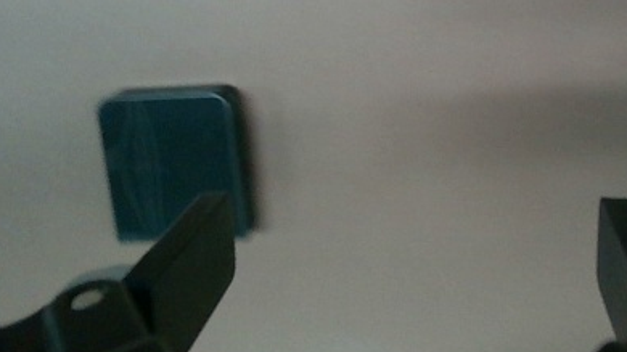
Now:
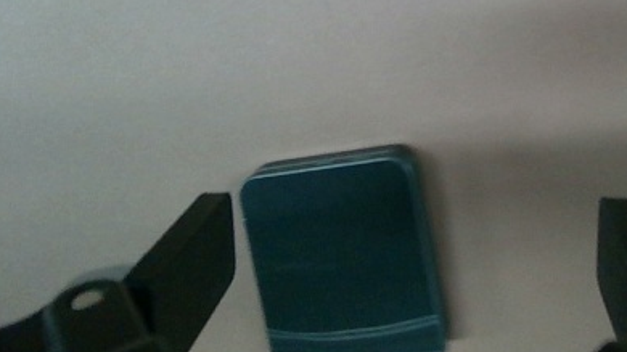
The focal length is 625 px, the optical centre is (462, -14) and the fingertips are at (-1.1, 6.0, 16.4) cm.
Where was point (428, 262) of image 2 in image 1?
[236, 176]
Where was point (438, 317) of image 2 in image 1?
[241, 214]
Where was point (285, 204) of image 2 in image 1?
[135, 124]
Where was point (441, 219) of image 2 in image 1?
[254, 146]
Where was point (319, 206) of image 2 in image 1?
[160, 126]
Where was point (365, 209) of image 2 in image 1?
[194, 132]
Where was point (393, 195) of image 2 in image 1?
[215, 124]
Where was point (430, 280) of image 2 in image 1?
[237, 188]
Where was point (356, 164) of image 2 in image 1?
[190, 98]
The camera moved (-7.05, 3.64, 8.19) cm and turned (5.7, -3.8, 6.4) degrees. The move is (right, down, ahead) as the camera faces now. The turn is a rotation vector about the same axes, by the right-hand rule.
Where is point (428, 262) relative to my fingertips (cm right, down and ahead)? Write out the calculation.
In image 1: (236, 176)
Lens distortion: small
Without the rotation = (236, 176) rotated by (-5.7, 3.8, -6.4) degrees = (300, 264)
Parallax in x = 300 - 428 = -128 px
Pixels from centre = 300 - 462 = -162 px
Depth = (focal length × move right - pixels from centre × move ahead) / parallax = (625 × (-7.05) - (-162) × 8.19) / (-128) = (-4406.25 - (-1326.78)) / (-128) = -3079.47 / (-128) = 24.1 cm
Right of the camera ≈ -1.3 cm
Down from the camera ≈ 10.8 cm
Offset = (right, down, depth) - fingertips = (-1.3, 10.8, 24.1) - (-1.1, 6.0, 16.4) = (-0.2, 4.8, 7.7) cm
Would the fingertips close on that exact spot? no
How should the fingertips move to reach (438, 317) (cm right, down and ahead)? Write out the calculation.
In image 1: (241, 214)
Lens distortion: small
Without the rotation = (241, 214) rotated by (-5.7, 3.8, -6.4) degrees = (309, 304)
Parallax in x = 309 - 438 = -129 px
Pixels from centre = 309 - 462 = -153 px
Depth = (focal length × move right - pixels from centre × move ahead) / parallax = (625 × (-7.05) - (-153) × 8.19) / (-129) = (-4406.25 - (-1253.07)) / (-129) = -3153.18 / (-129) = 24.4 cm
Right of the camera = (x - centre x) × depth / focal length = (438 - 462) × 24.4 / 625 = -0.9 cm
Down from the camera = (y - centre y) × depth / focal length = (317 - (-14)) × 24.4 / 625 = 12.9 cm
Offset = (right, down, depth) - fingertips = (-0.9, 12.9, 24.4) - (-1.1, 6.0, 16.4) = (0.2, 6.9, 8.0) cm
Would the fingertips close on that exact spot? no
